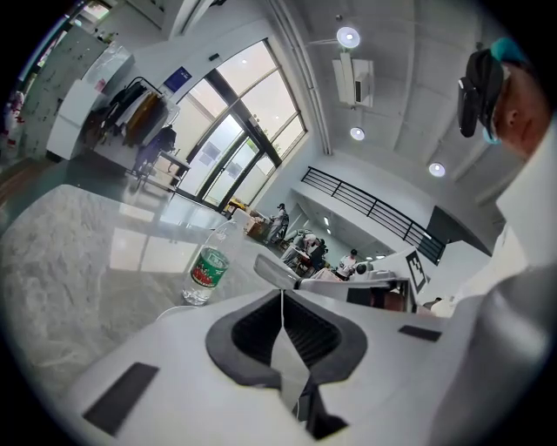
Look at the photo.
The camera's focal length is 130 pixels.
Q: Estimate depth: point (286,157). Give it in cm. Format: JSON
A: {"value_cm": 459.1}
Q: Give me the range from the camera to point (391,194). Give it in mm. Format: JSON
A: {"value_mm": 3954}
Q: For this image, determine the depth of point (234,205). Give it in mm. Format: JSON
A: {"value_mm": 3981}
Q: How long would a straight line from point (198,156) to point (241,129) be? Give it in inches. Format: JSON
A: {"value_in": 54.0}
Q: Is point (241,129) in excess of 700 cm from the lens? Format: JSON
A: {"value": false}
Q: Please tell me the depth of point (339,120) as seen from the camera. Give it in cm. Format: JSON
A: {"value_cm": 413.7}
